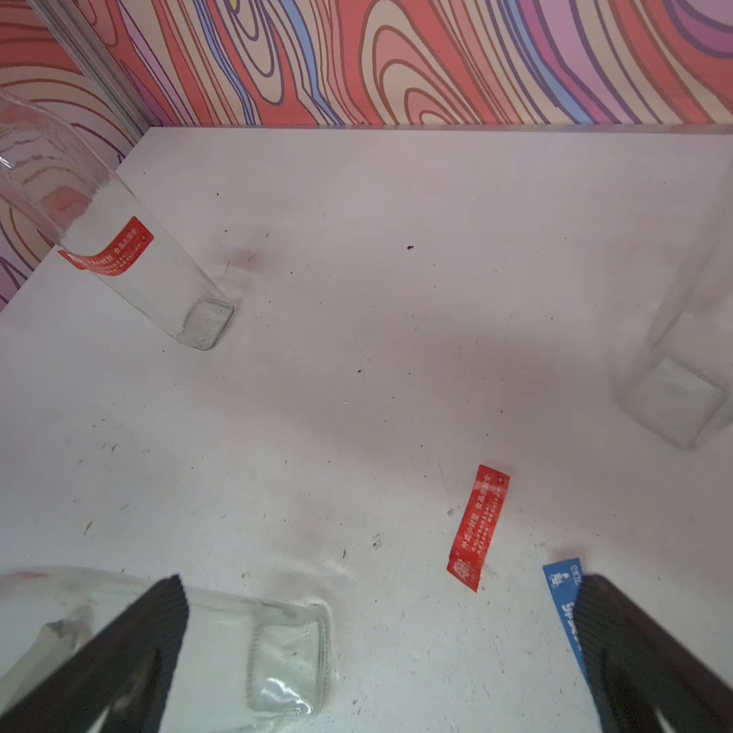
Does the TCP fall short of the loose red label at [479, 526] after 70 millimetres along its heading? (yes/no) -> Yes.
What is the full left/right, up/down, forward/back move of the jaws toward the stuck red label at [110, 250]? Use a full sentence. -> Seen from the gripper's frame, the fingertips reach the stuck red label at [110, 250] by moving 200 millimetres to the left, 25 millimetres up and 237 millimetres forward.
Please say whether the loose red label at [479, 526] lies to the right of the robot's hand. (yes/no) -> Yes.
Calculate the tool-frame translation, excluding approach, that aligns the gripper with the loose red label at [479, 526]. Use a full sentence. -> The alignment correction needed for the loose red label at [479, 526] in the gripper's frame is 61 millimetres to the right and 117 millimetres down.
